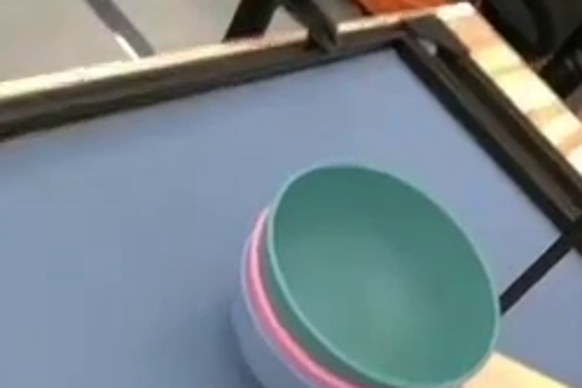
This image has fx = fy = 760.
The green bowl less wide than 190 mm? yes
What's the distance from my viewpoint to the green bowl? 481 mm
